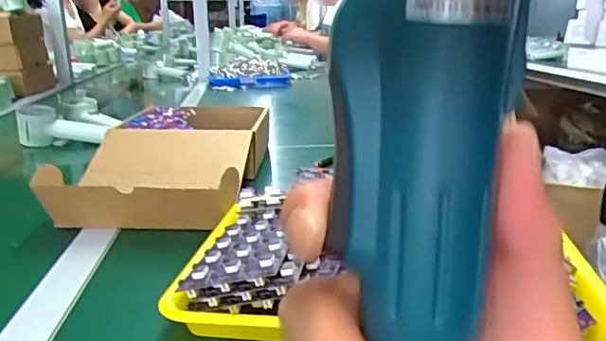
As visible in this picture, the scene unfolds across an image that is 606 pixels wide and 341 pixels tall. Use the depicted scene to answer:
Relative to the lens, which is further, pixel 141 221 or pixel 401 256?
pixel 141 221

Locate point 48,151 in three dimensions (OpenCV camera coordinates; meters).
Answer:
(-0.470, -0.036, 0.992)

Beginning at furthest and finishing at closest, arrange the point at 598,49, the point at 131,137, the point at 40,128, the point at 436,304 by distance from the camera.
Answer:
the point at 598,49 > the point at 40,128 > the point at 131,137 > the point at 436,304

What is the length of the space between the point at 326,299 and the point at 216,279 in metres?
0.255

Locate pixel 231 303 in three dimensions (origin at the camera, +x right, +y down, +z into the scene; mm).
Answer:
(-53, 98, 395)

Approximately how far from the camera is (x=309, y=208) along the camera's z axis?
0.143 m

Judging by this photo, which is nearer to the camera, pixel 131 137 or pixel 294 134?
pixel 131 137

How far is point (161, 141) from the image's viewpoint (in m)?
0.726

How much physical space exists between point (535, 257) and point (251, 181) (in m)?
0.635

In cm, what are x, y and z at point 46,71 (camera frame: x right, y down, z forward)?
(-77.6, -30.0, 162.7)

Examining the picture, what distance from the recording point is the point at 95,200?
0.566 m

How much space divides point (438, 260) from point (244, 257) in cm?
29.4

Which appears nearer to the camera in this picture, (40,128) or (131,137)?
(131,137)

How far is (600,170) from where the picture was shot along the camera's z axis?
70.98 inches

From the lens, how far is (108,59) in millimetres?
2327

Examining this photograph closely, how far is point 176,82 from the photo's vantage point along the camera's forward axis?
1.965 m

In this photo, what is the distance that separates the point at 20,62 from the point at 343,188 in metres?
1.562

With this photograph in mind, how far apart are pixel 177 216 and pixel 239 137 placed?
197 millimetres

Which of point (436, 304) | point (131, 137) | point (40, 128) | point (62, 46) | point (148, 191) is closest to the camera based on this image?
point (436, 304)

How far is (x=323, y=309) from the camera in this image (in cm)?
14.6

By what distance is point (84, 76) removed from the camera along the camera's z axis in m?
1.922

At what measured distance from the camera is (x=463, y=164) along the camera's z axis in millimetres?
126

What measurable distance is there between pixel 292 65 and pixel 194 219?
144.6 centimetres
